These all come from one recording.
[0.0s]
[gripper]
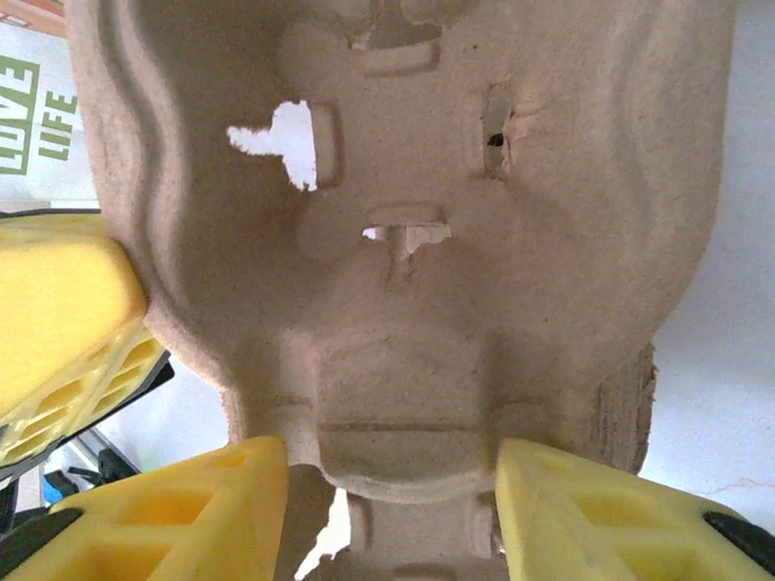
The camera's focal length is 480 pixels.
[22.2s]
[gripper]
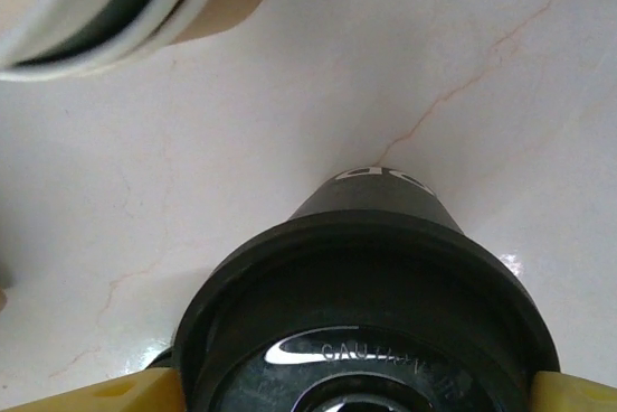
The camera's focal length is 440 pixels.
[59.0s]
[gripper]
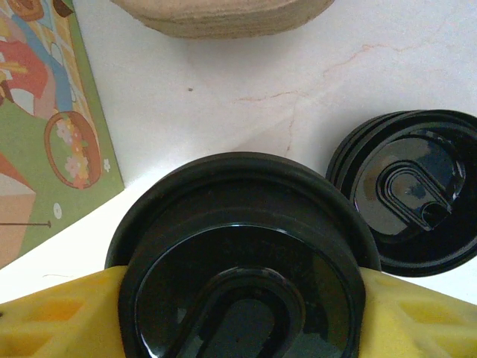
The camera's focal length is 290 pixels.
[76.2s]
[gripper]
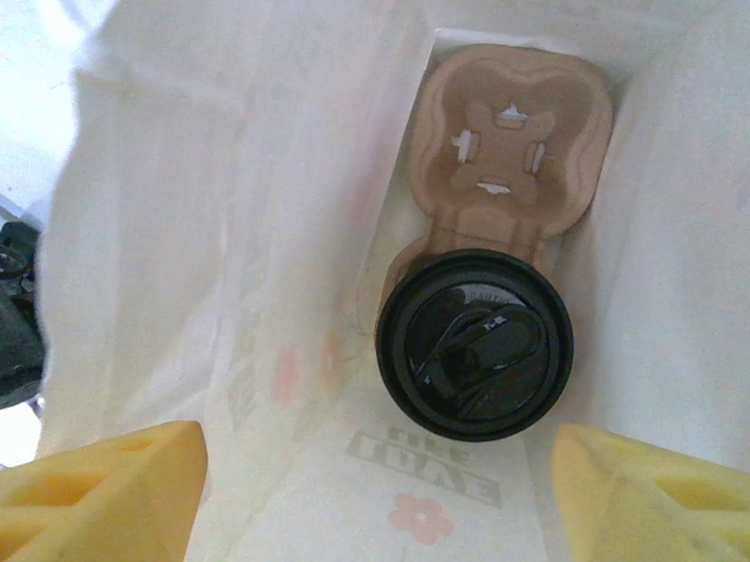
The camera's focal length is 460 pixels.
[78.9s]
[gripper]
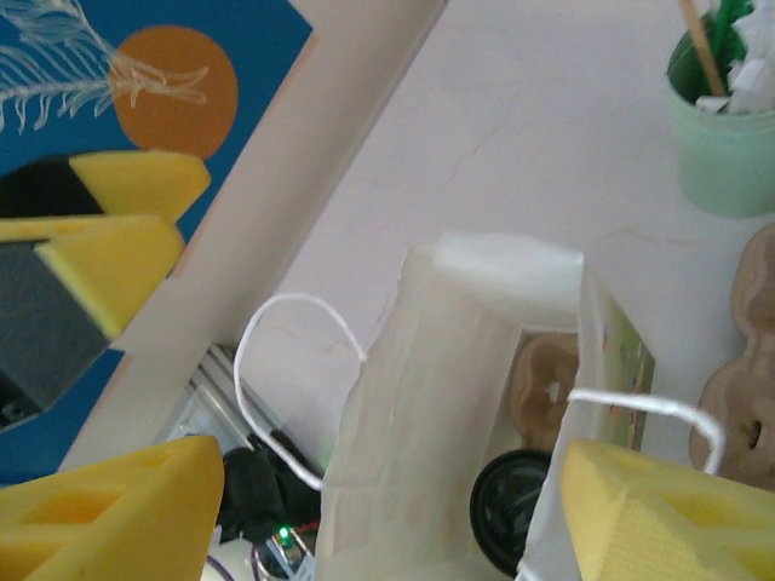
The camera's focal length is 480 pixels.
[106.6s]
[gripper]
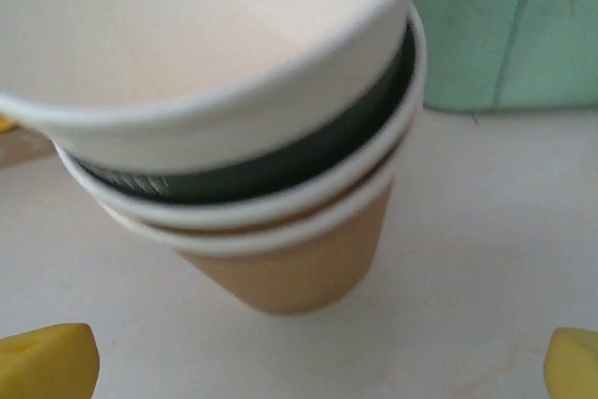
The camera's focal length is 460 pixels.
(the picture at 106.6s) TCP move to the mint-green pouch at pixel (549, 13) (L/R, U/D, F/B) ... 8.6 cm to the right; 5.4 cm up; 11.4 cm forward
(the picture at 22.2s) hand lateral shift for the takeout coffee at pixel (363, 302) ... 0.1 cm to the right
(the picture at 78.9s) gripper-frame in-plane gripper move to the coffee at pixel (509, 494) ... 8.7 cm to the right; 21.6 cm down
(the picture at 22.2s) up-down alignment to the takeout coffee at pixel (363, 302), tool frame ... 3.0 cm up
